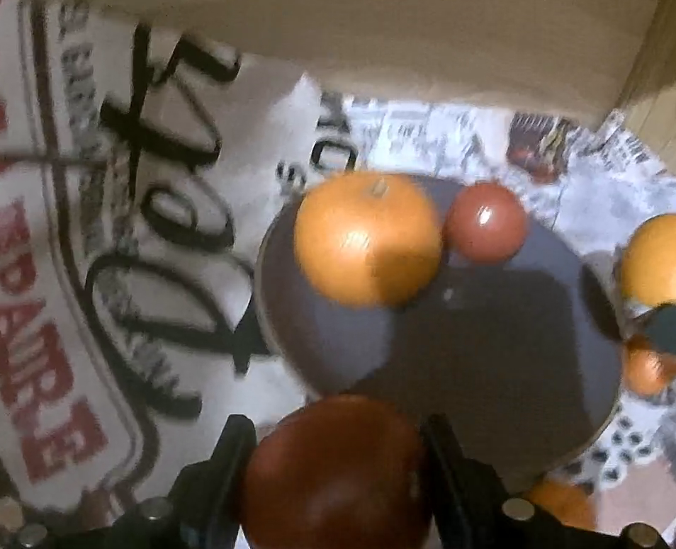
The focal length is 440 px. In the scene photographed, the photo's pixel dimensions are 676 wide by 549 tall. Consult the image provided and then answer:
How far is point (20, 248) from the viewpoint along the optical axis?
6.33 inches

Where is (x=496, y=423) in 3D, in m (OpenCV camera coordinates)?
(0.068, 0.062, 0.169)

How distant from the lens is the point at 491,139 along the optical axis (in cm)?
37.1

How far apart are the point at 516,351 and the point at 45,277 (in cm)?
23.9

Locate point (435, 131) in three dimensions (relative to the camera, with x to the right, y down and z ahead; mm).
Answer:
(82, -123, 352)

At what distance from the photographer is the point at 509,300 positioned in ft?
0.74

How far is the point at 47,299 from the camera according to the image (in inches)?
7.20

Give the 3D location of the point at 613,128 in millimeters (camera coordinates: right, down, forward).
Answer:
(304, -170, 395)

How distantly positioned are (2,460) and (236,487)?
0.12 metres

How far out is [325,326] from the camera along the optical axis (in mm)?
190

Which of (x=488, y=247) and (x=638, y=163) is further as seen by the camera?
(x=638, y=163)

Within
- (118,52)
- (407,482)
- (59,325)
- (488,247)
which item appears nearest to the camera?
(407,482)

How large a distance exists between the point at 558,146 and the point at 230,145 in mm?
350

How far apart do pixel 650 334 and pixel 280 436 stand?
0.427 feet

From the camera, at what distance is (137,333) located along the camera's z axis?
17.8 centimetres

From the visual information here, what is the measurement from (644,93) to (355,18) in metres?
0.33

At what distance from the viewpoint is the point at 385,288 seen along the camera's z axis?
180 millimetres

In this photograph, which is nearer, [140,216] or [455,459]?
[455,459]

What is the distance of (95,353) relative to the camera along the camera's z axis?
168 mm

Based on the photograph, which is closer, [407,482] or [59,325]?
[407,482]

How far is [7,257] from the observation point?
15.8cm

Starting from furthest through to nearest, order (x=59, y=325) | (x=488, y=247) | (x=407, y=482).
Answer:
(x=488, y=247) → (x=59, y=325) → (x=407, y=482)

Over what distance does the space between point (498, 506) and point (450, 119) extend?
0.34 metres
